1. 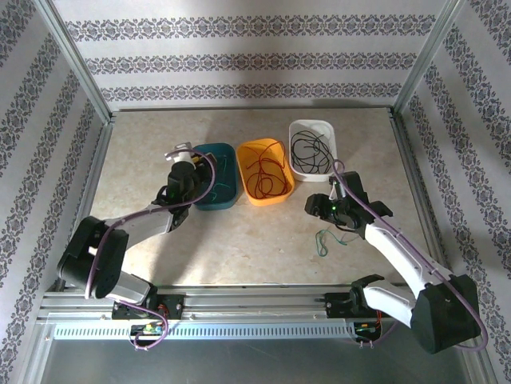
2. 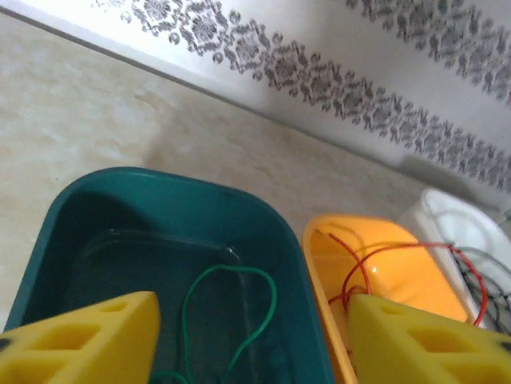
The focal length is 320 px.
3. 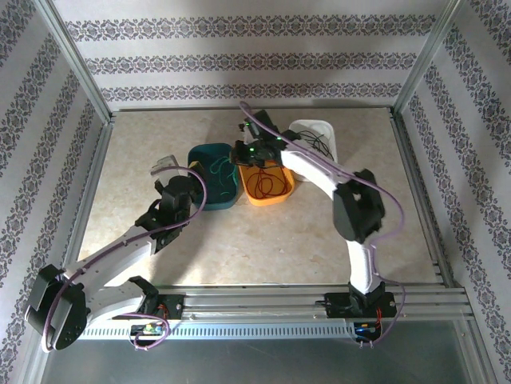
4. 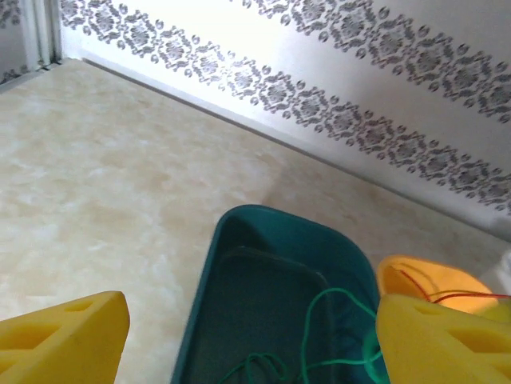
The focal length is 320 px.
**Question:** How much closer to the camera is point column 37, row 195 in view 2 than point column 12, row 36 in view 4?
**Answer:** 24.2 cm.

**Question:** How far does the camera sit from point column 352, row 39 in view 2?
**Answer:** 40.9 cm.

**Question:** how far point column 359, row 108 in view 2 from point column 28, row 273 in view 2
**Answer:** 47.0 cm.

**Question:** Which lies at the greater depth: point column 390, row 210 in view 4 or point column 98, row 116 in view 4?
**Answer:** Point column 390, row 210 in view 4.

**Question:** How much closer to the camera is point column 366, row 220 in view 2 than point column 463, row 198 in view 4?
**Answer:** 26.0 cm.

